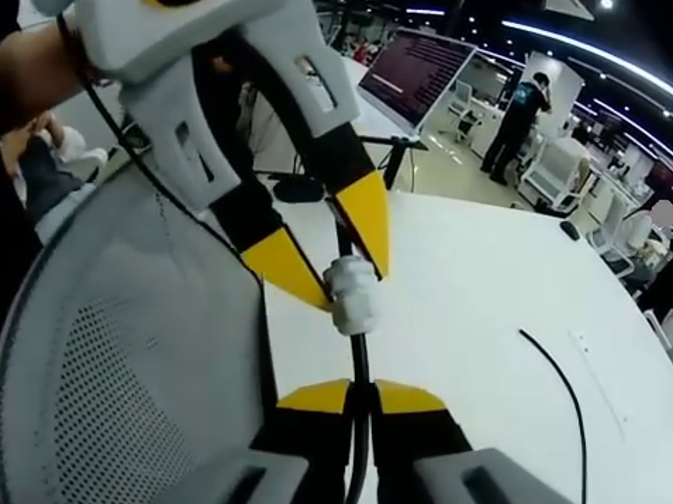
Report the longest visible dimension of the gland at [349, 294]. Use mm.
About 32 millimetres.
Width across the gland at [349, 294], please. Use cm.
About 1.9 centimetres.
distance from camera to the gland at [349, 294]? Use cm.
About 11.6 centimetres.
